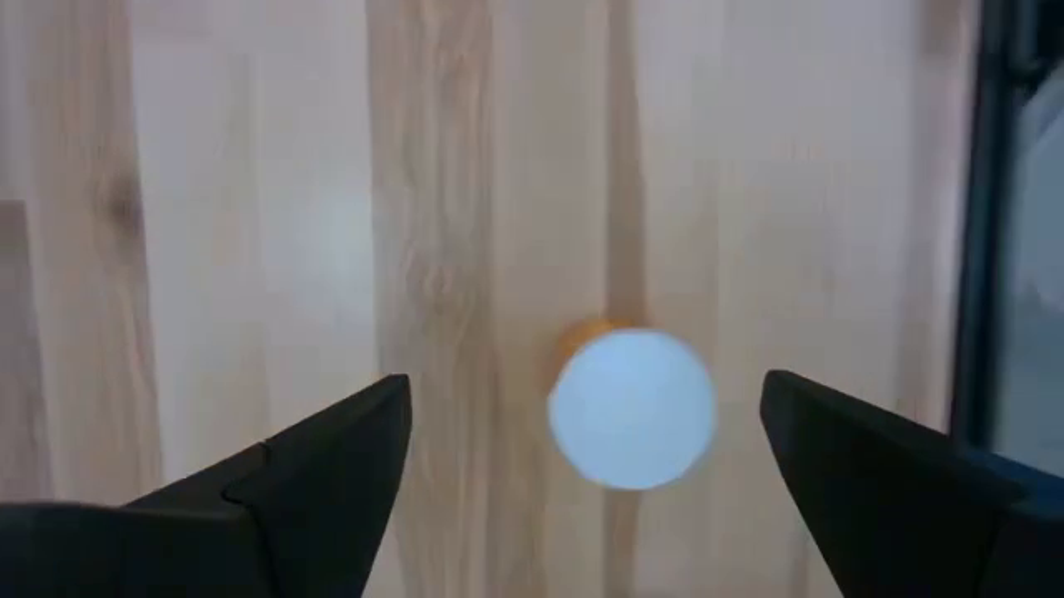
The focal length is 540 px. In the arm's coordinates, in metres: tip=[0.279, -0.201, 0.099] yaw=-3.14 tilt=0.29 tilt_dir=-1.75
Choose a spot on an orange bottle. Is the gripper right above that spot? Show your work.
Orange bottle: pixel (634, 407)
Where the gripper would land: (567, 366)
Error right in the picture ≈ 0.018 m
Error up in the picture ≈ -0.011 m
Picture right, in the arm's axes = (cos(yaw), sin(yaw)) = (cos(-3.14), sin(-3.14)) = (-1.000, -0.002)
Picture up, in the arm's axes = (-sin(yaw), cos(yaw)) = (0.002, -1.000)
Move = error right × picture right + error up × picture up = 0.018 × (-1.000, -0.002) + (-0.011) × (0.002, -1.000) = (-0.018, 0.011) m
Goal = tip + move = (0.279, -0.201) + (-0.018, 0.011) = (0.261, -0.190) m
Length of the move = √((-0.018)² + 0.011²) = 0.021 m
Lined up (within 0.02 m)? 0.021 ≥ 0.02, so no
